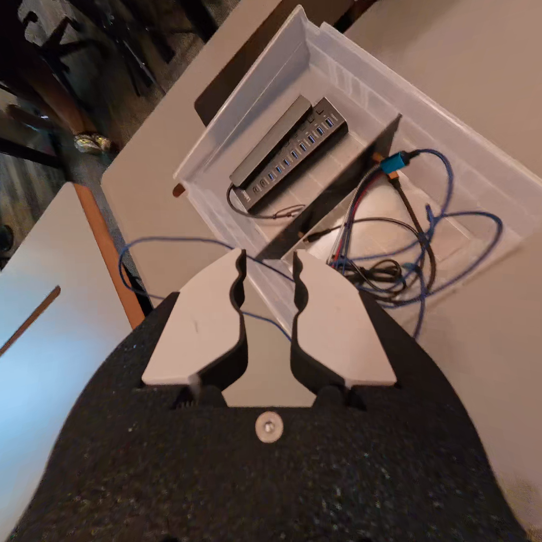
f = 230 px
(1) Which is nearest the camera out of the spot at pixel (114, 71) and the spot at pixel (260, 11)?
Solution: spot at pixel (260, 11)
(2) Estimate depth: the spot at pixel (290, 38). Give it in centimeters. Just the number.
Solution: 23.1
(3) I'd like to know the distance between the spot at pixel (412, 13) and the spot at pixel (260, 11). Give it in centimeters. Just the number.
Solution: 21.6
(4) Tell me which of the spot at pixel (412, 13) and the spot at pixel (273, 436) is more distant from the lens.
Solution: spot at pixel (412, 13)
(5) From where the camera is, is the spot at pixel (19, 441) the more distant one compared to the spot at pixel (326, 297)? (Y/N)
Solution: Y
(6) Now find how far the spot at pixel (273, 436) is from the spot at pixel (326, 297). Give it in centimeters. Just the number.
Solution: 5.4
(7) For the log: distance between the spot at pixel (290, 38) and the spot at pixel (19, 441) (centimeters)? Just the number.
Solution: 96.6
